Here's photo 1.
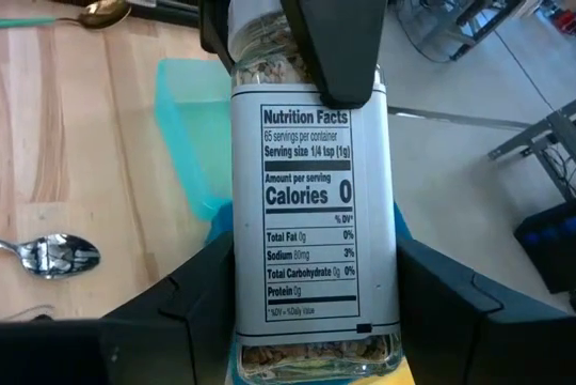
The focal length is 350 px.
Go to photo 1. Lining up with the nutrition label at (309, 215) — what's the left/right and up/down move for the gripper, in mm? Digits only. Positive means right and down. (-4, -19)
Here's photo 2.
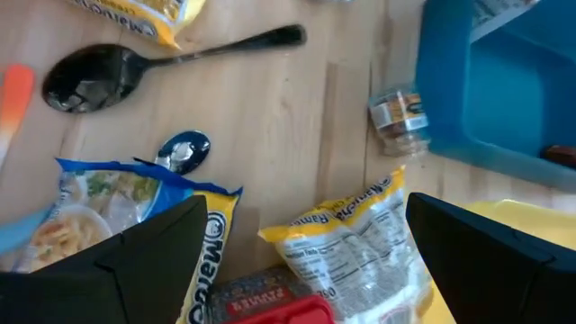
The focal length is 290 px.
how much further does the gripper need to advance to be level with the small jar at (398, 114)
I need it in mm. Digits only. 140
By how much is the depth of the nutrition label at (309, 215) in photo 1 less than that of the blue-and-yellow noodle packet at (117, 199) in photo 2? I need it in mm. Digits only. 80
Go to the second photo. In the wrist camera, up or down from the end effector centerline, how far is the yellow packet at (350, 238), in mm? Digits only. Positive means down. 64
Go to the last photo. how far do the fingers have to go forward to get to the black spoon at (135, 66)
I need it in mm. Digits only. 120
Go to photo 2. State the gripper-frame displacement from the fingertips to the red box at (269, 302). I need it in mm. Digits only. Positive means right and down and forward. (-20, 74, 28)
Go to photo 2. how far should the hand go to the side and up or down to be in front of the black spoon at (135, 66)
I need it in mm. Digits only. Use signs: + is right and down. (-118, -45)
